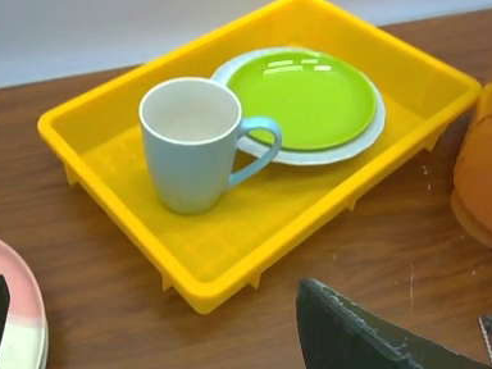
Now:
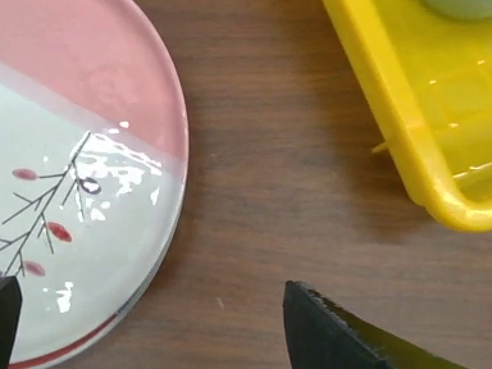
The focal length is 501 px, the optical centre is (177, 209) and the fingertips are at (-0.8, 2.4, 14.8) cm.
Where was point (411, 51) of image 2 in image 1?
[171, 235]
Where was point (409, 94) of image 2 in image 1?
[157, 242]
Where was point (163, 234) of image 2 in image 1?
[35, 365]
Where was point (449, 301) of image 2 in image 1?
[243, 368]
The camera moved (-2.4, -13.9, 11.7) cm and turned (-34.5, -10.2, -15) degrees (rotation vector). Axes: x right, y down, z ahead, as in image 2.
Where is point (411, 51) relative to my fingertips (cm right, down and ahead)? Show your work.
Same point in image 1: (171, 235)
Lens distortion: small
Without the rotation = (171, 235) rotated by (34.5, 10.2, 15) degrees = (307, -87)
Shift in y = -87 - 51 = -138 px
Pixels from centre = -87 - 209 = -296 px
Depth = (focal length * move down - pixels from centre * move ahead) / shift = (501 * (-13.9) - (-296) * 11.7) / (-138) = (-6963.9 - (-3463.2)) / (-138) = -3500.7 / (-138) = 25.4 cm
Right of the camera ≈ 12.0 cm
Down from the camera ≈ -8.1 cm
Offset = (right, down, depth) - fingertips = (12.0, -8.1, 25.4) - (-0.8, 2.4, 14.8) = (12.8, -10.5, 10.6) cm
Between the fingers? no
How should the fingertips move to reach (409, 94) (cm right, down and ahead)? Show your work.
Same point in image 1: (157, 242)
Lens distortion: small
Without the rotation = (157, 242) rotated by (34.5, 10.2, 15) degrees = (289, -81)
Shift in y = -81 - 94 = -175 px
Pixels from centre = -81 - 209 = -290 px
Depth = (focal length * move down - pixels from centre * move ahead) / shift = (501 * (-13.9) - (-290) * 11.7) / (-175) = (-6963.9 - (-3393)) / (-175) = -3570.9 / (-175) = 20.4 cm
Right of the camera = (x - centre x) * depth / focal length = (409 - 177) * 20.4 / 501 = 9.4 cm
Down from the camera = (y - centre y) * depth / focal length = (94 - 209) * 20.4 / 501 = -4.7 cm
Offset = (right, down, depth) - fingertips = (9.4, -4.7, 20.4) - (-0.8, 2.4, 14.8) = (10.2, -7.1, 5.6) cm
Between the fingers? no
